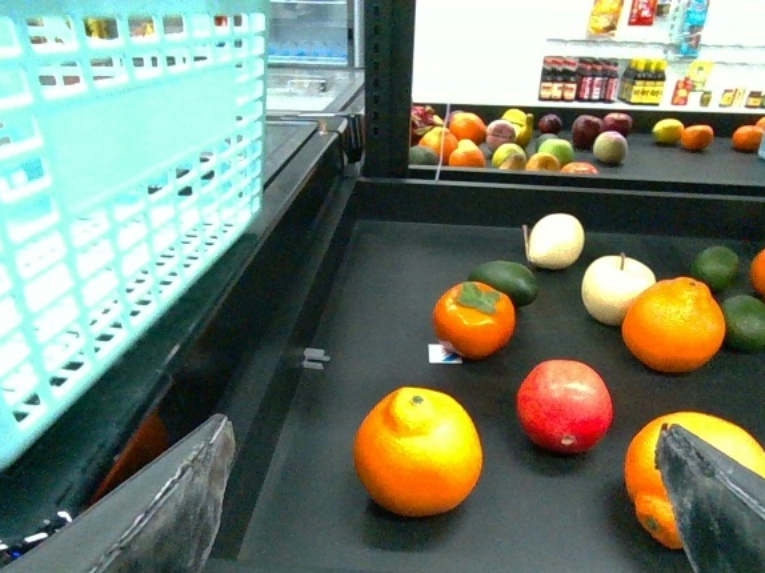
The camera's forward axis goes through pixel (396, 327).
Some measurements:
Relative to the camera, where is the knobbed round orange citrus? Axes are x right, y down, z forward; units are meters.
(0.016, 0.093, 0.391)

